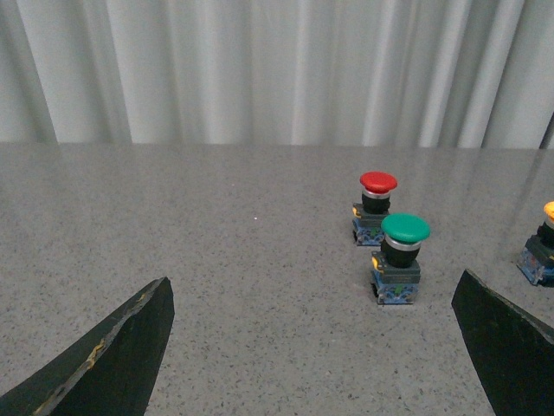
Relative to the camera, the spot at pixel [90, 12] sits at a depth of 59.8 centimetres.
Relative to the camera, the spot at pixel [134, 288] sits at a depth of 32.0 centimetres.
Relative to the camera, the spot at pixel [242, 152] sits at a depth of 63.9 centimetres.
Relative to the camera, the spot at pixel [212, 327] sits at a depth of 28.1 centimetres.
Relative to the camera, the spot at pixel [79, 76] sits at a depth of 63.1 centimetres.
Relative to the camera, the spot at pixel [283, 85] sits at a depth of 64.2 centimetres.
